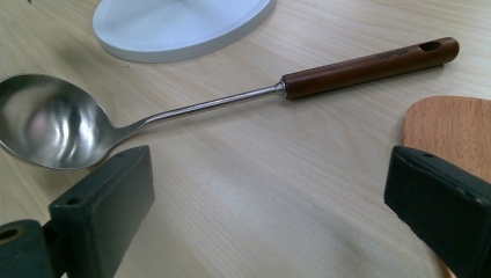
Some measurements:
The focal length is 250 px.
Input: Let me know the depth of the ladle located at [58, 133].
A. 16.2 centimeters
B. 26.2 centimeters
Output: A. 16.2 centimeters
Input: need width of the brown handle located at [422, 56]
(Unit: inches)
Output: 0.6 inches
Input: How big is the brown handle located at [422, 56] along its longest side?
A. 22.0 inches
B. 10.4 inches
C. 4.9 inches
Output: C. 4.9 inches
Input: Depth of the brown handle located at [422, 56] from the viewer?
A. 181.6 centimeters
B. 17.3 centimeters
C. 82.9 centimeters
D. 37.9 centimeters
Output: B. 17.3 centimeters
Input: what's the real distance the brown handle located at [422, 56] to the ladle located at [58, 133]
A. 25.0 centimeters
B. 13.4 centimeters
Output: A. 25.0 centimeters
